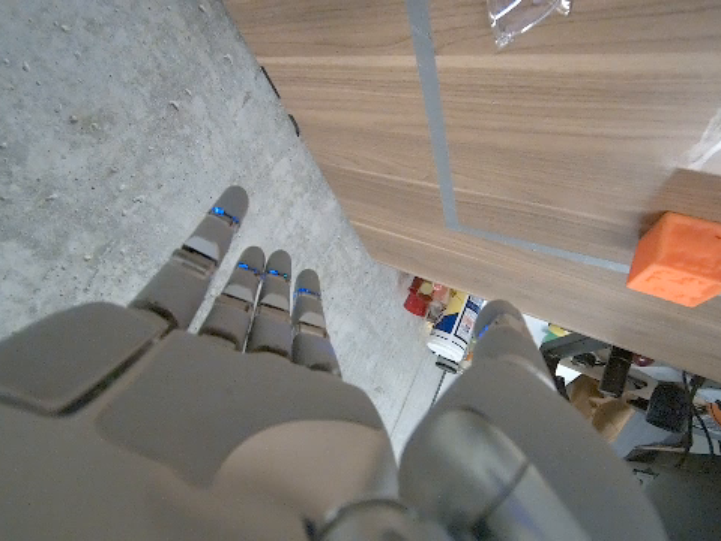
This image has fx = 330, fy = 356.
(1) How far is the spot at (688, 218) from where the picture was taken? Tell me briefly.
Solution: 13 inches, roughly.
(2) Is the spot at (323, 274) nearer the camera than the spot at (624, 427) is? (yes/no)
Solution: Yes.
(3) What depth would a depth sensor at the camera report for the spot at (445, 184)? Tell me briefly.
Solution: Close to 18 inches.
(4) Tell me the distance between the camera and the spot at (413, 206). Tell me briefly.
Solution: Somewhere near 21 inches.
